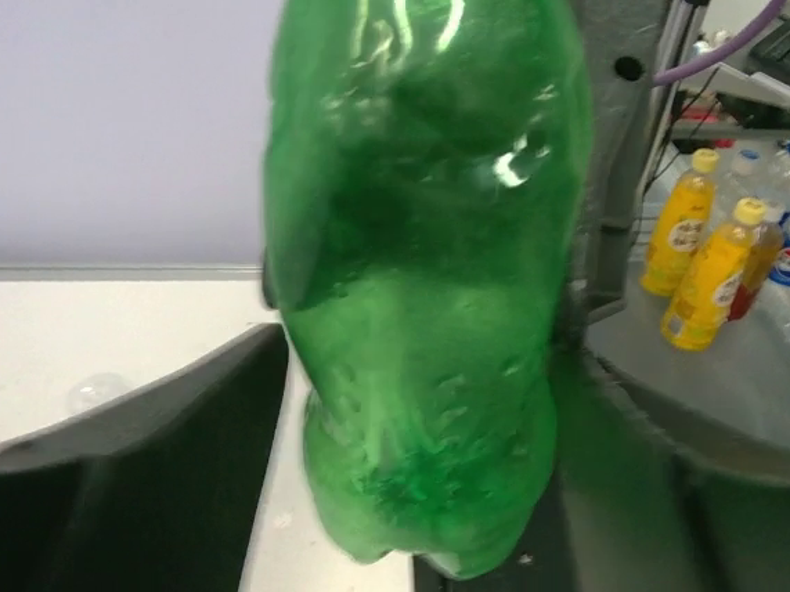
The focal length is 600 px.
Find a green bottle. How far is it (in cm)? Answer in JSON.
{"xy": [432, 116], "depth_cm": 7.9}
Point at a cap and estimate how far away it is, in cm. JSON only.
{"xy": [750, 208], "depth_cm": 68.8}
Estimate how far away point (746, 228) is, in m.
0.703
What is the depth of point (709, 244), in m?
0.735
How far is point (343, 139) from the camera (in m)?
0.080
